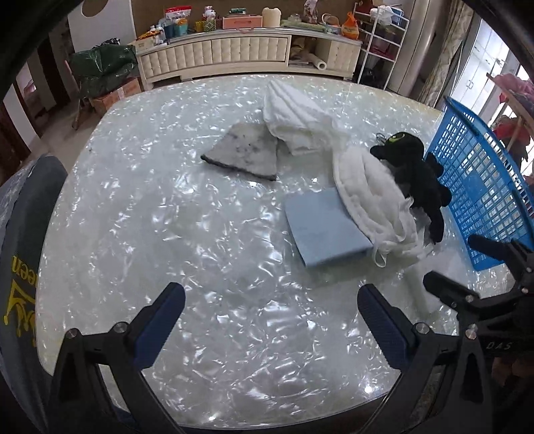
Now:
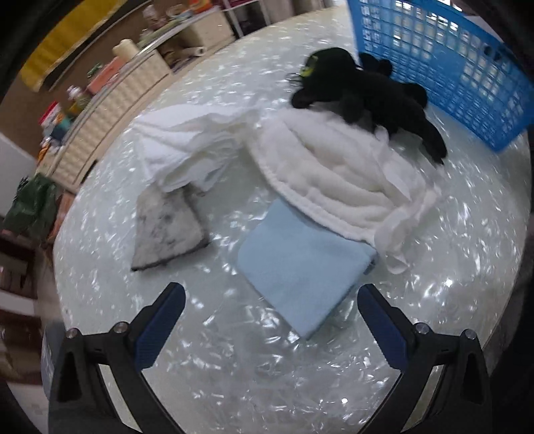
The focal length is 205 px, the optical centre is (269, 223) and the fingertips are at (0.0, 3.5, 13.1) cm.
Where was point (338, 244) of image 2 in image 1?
[354, 230]
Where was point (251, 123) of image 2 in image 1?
[343, 141]
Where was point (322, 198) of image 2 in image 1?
[358, 204]
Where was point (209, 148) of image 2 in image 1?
[315, 134]
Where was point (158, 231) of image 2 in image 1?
[242, 150]
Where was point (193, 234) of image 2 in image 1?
[269, 169]
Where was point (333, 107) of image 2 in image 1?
[391, 169]
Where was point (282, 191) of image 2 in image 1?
[339, 186]
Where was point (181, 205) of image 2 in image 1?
[271, 149]
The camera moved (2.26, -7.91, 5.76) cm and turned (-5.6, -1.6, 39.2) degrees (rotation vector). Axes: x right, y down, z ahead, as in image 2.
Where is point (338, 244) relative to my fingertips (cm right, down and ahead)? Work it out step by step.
In image 1: (354, 230)
Lens distortion: small
With the camera's turn undone = (354, 230) rotated by (5.6, 1.6, -39.2) degrees = (340, 153)
Parallax in y = 153 - 244 = -91 px
Pixels from centre = 153 - 223 = -70 px
Depth = (focal length * move down - pixels from centre * move ahead) / parallax = (205 * (-7.91) - (-70) * 5.76) / (-91) = (-1621.55 - (-403.2)) / (-91) = -1218.35 / (-91) = 13.4 cm
Right of the camera ≈ 4.7 cm
Down from the camera ≈ 1.4 cm
From the fingertips = (right, down, depth) - fingertips = (4.7, 1.4, 13.4) - (0.0, 3.5, 13.1) = (4.7, -2.1, 0.3) cm
Between the fingers? no
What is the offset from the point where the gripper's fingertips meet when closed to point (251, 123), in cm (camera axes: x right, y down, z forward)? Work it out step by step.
In image 1: (343, 141)
Lens distortion: too large to triangulate
Depth by eye ≈ 18.0 cm
Right of the camera ≈ -1.8 cm
Down from the camera ≈ -9.6 cm
From the fingertips = (right, down, depth) - fingertips = (-1.8, -9.6, 18.0) - (0.0, 3.5, 13.1) = (-1.8, -13.1, 4.9) cm
Between the fingers? no
